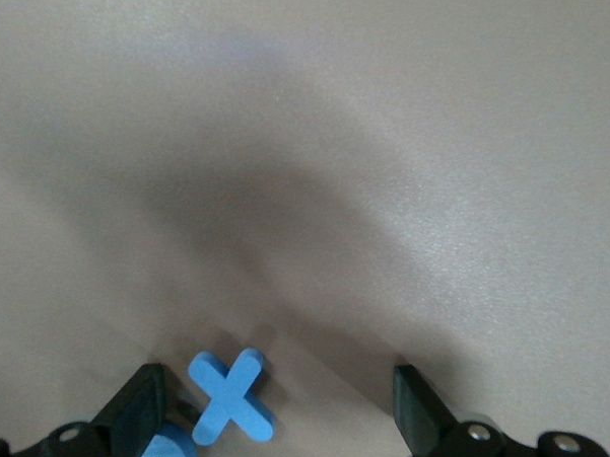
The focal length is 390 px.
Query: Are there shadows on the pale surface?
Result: Yes, soft dark shadows fall across the surface.
Query: How far away from the viewer does the blue cross @ (230, 397) sit? Use centimeters.
Result: 13.4 centimeters.
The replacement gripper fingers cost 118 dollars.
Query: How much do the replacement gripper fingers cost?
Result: The replacement gripper fingers cost 118 dollars.
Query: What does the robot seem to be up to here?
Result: Possibly picking up small pieces
Query: Guess how far the spot at pixel (332, 267) is from the lens. Use centimeters.
Result: 13.5 centimeters.
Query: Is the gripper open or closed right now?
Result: Open
